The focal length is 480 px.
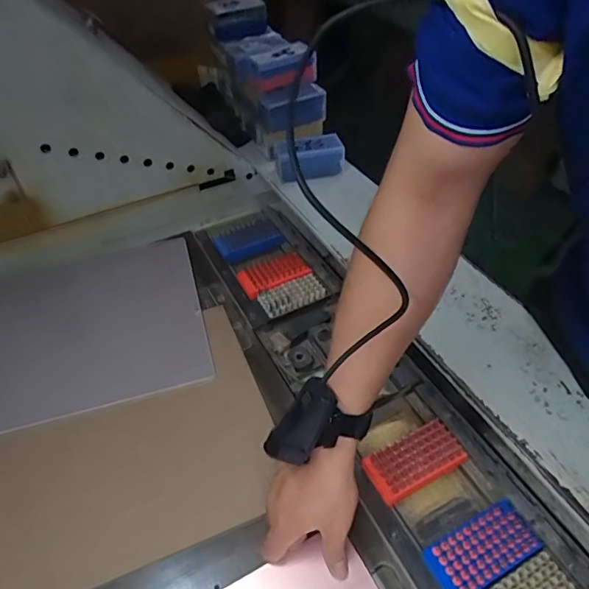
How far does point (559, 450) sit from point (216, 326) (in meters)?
0.467

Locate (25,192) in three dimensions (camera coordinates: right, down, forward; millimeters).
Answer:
(-438, -166, 783)

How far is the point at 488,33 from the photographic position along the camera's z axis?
0.268 m

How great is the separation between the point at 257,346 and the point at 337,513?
0.985 feet

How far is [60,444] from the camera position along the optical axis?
57.8cm

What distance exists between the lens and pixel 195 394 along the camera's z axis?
2.117 feet

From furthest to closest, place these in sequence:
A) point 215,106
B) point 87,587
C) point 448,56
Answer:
1. point 215,106
2. point 87,587
3. point 448,56

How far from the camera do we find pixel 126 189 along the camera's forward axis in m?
0.858

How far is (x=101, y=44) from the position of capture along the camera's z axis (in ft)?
2.759

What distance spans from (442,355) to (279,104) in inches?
22.02

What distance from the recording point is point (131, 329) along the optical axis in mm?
932

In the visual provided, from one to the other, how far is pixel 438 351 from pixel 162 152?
572 millimetres

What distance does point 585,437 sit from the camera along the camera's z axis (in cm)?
53.3

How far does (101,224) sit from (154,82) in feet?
1.078

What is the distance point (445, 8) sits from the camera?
285 mm

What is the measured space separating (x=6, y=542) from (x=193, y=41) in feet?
3.233

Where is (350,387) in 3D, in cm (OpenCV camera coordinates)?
(4.9, 8.0, 41.5)

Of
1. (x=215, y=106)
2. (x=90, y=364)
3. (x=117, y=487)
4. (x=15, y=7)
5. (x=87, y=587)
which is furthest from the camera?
(x=215, y=106)

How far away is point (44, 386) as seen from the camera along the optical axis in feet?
2.912

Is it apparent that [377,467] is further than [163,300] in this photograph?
No

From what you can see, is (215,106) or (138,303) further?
(215,106)

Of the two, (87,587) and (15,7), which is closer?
(87,587)

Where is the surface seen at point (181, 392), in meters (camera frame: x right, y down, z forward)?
(-0.152, 0.131, 0.648)
